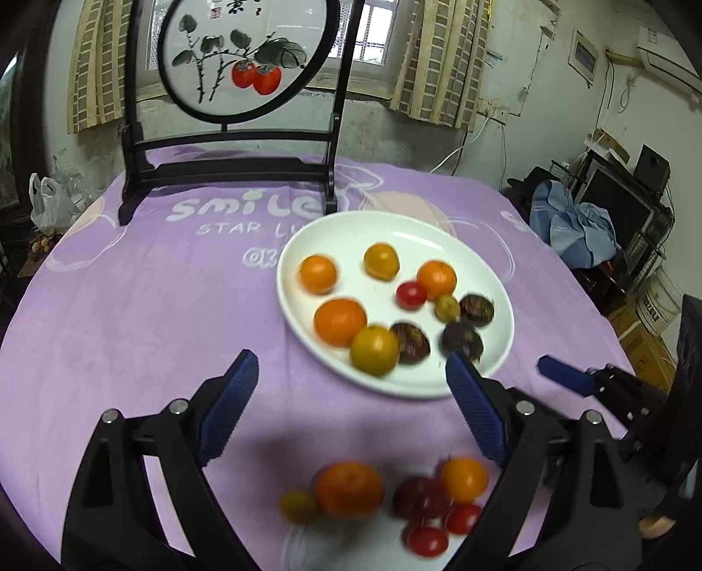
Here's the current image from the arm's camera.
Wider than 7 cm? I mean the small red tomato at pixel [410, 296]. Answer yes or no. No.
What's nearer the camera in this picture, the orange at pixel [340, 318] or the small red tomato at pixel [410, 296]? orange
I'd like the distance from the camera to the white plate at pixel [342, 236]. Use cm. 32.5
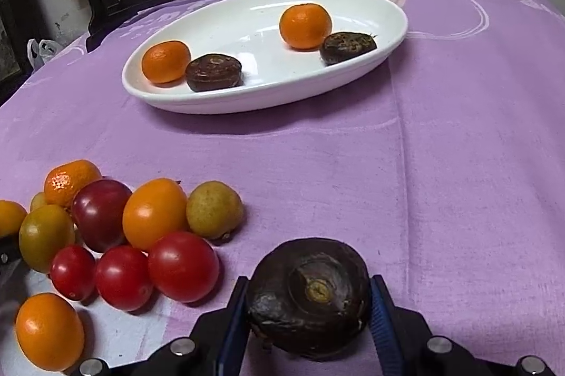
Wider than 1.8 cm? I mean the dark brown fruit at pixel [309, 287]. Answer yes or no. Yes.
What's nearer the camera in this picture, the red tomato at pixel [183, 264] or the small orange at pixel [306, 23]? red tomato
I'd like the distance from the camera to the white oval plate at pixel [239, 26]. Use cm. 31.6
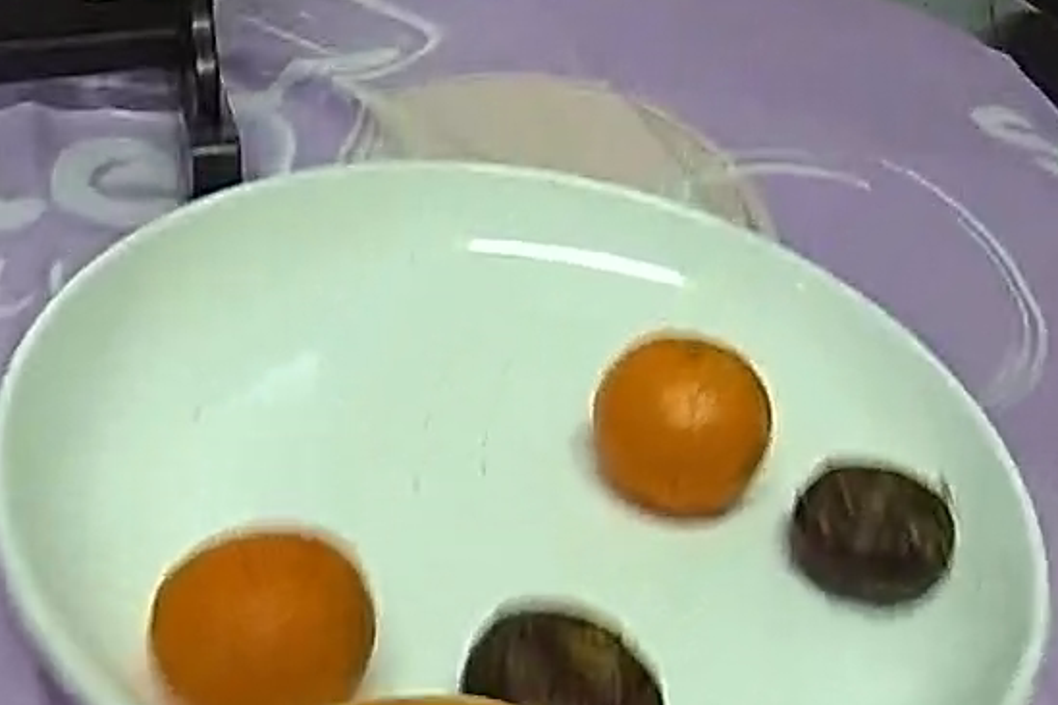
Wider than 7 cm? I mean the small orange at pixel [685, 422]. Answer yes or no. No.
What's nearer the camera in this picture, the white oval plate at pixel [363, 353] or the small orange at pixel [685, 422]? small orange
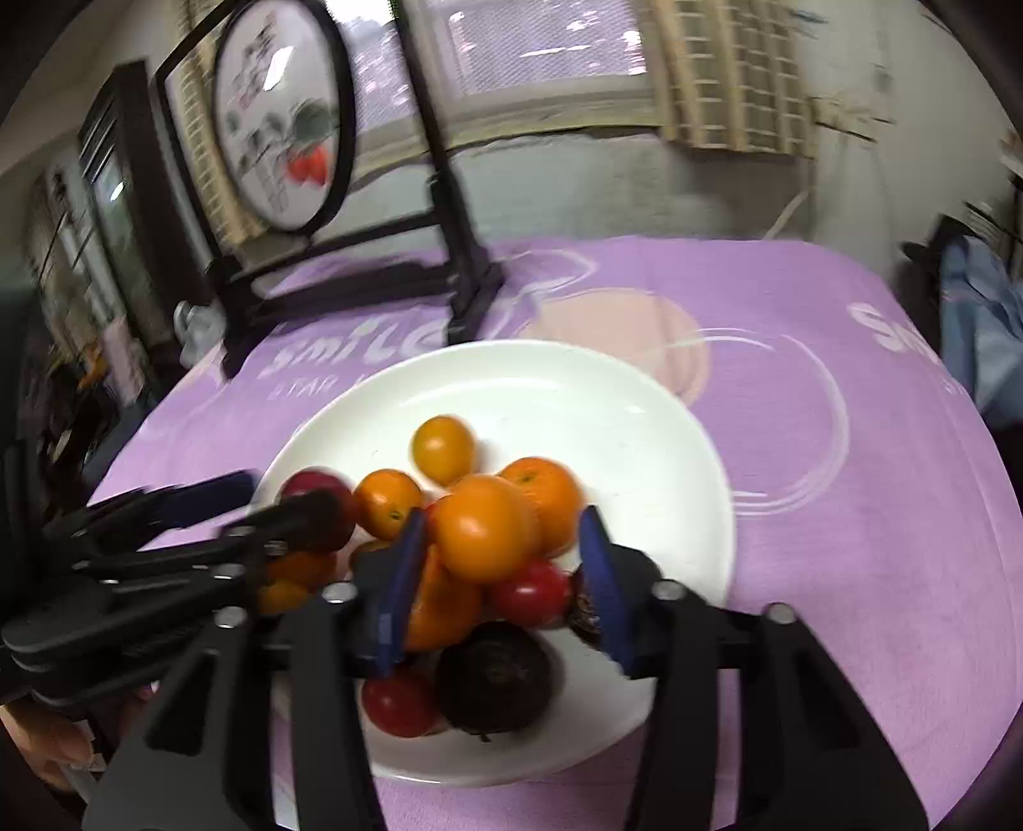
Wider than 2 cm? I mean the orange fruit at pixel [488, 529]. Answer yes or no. Yes.
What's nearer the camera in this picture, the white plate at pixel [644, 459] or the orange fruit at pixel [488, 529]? orange fruit
